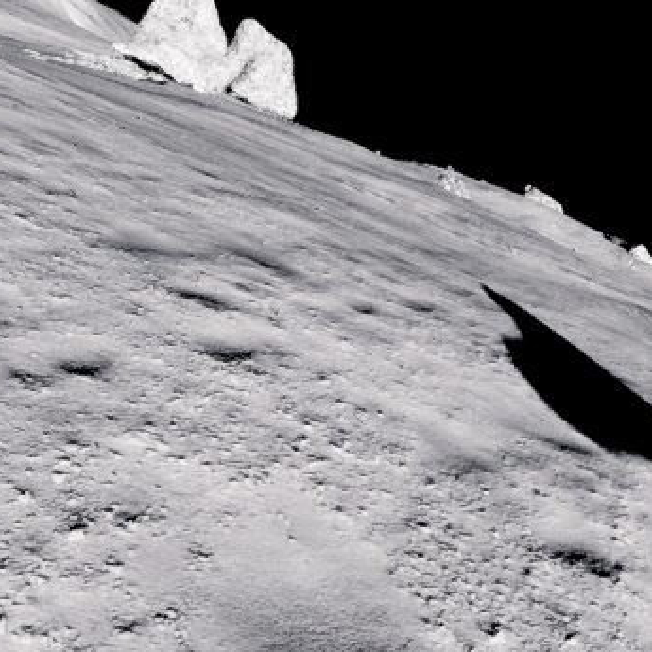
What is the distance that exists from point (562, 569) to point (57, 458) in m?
3.48

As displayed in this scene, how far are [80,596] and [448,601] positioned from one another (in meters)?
2.08

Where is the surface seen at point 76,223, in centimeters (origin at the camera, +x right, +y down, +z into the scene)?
(-271, -107, 666)

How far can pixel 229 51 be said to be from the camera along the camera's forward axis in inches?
2133

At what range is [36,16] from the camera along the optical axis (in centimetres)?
5522

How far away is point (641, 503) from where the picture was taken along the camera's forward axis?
571 cm

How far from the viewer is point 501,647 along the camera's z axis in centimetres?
327

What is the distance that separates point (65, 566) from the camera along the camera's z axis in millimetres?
2705

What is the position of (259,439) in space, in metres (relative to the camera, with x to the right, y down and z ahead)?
(-0.48, 0.82, 4.25)

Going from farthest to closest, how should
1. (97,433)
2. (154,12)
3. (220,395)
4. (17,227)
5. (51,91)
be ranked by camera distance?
1. (154,12)
2. (51,91)
3. (17,227)
4. (220,395)
5. (97,433)

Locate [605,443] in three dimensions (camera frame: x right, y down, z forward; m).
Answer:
(3.15, 1.35, 6.79)

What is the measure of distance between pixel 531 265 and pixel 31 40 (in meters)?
37.9

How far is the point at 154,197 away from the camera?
28.5 ft

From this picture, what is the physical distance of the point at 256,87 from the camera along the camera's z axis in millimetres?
52211

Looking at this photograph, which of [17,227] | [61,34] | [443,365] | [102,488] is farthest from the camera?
[61,34]

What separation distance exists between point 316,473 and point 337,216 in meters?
9.48

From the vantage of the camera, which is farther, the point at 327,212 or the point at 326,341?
the point at 327,212

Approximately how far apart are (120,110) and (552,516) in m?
12.6

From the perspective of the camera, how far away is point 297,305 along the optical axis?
700 centimetres

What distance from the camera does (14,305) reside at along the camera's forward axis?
4.63m

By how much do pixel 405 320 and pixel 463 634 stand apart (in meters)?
5.10

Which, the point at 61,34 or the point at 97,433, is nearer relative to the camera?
the point at 97,433
